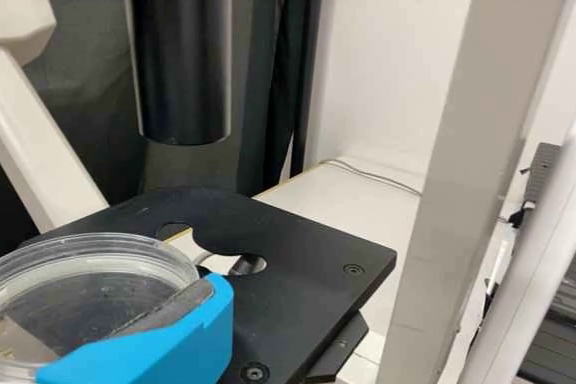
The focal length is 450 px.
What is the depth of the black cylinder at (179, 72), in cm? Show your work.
Physical span ≈ 4.2 cm
Endpoints: (134, 72), (230, 72)
Span in the image = 230 - 134 = 96 px
Distance = focal length · physical span / span in the image = 450 · 4.2 / 96 = 19.7 cm
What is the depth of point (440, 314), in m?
0.166
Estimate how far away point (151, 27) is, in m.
0.184
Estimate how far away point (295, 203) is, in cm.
83.2
